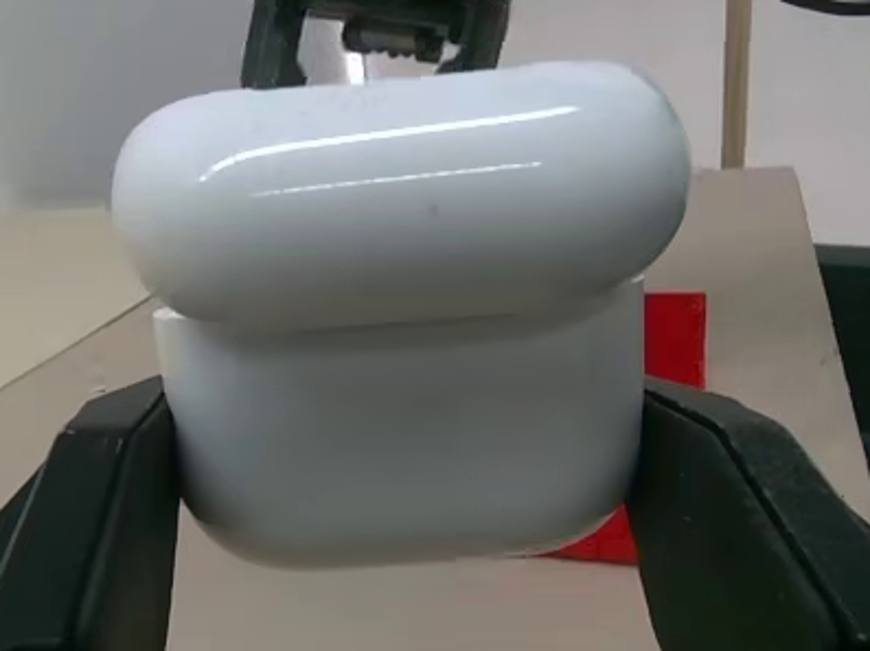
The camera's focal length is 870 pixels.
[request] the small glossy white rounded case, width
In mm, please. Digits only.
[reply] 47
